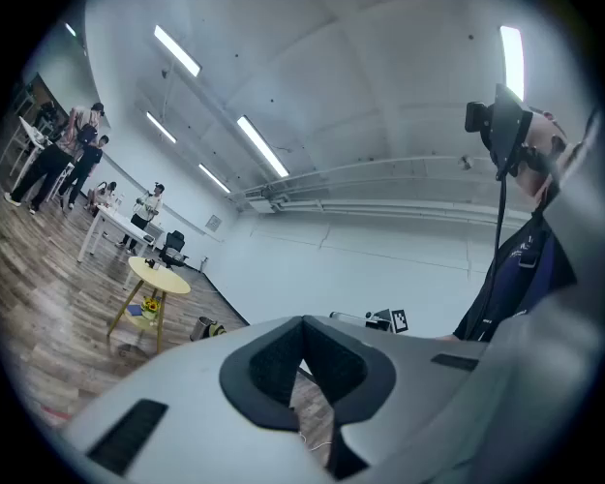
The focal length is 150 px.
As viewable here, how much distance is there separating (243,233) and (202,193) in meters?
2.57

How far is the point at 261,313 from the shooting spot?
3.19 metres

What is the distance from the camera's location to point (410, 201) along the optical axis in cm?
198.0

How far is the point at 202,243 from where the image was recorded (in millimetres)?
5594

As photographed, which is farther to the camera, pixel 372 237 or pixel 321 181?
pixel 321 181

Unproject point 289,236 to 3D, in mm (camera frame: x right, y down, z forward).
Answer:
(-346, -147, 3983)

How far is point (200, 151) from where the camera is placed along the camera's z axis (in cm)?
374.0

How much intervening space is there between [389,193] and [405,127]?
1.43 metres

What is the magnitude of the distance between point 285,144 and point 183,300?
422.1cm

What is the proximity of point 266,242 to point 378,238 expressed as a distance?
3109 millimetres

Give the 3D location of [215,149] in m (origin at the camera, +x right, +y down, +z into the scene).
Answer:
(-2.860, -3.011, 3.888)

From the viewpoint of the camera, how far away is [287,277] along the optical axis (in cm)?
335.1

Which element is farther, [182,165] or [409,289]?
[182,165]

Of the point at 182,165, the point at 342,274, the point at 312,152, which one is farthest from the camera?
the point at 182,165

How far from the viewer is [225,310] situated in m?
3.41

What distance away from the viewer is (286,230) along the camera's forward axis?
4.21 metres

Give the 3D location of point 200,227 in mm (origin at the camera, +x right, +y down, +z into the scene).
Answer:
(-4289, -580, 5450)

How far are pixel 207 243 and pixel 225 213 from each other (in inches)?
61.06

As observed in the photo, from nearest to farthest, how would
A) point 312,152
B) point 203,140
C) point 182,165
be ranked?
1. point 312,152
2. point 203,140
3. point 182,165

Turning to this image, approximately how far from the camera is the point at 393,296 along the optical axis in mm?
2061

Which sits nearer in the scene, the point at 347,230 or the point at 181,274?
the point at 347,230

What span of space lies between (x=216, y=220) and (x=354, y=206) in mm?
5817

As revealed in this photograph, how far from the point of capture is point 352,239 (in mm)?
2970
